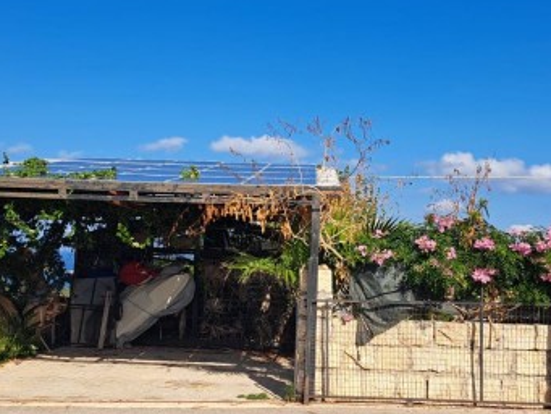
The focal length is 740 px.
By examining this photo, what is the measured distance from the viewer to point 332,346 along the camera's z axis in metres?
10.3

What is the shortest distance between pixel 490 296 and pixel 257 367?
4587 mm

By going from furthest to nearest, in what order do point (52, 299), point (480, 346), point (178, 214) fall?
point (52, 299) > point (178, 214) > point (480, 346)

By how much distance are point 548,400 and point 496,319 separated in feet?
4.16

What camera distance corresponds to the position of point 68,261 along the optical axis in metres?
16.1

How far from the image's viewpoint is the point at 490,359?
10118 millimetres

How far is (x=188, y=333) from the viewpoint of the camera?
16.5 metres

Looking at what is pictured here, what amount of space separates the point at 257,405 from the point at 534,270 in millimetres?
4204

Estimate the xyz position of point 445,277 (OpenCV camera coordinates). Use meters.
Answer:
(2.32, 0.97, 10.14)

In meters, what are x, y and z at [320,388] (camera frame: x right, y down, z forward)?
(0.63, 2.55, 10.17)

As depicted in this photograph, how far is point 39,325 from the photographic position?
15.1m

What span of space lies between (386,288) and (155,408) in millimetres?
3620

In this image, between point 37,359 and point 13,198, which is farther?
point 37,359

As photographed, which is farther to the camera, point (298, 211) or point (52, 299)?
point (52, 299)

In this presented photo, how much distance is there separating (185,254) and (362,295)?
6.76 meters

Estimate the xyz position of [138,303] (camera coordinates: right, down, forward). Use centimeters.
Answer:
(-298, 209, 1571)

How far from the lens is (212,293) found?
1644 cm

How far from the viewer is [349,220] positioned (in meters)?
10.8

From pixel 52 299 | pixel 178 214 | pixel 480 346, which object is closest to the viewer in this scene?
pixel 480 346

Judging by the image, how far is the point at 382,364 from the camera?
10.2m

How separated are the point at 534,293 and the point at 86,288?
9.86 metres

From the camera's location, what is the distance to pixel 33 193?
10.8 metres

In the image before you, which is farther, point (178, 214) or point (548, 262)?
point (178, 214)
